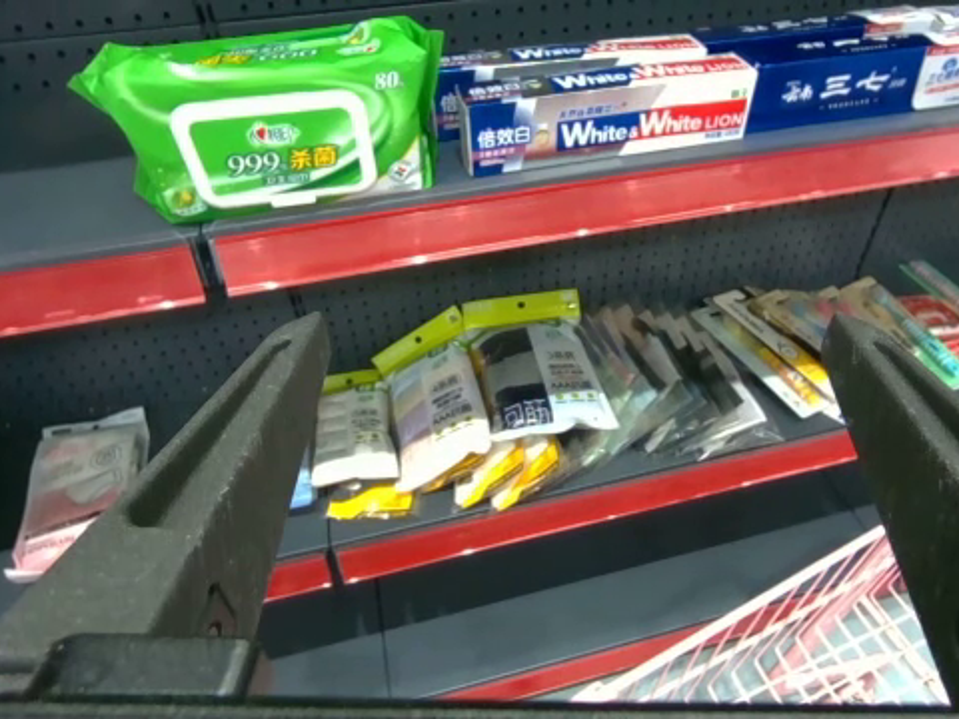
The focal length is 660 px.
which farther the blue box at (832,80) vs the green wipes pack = the blue box
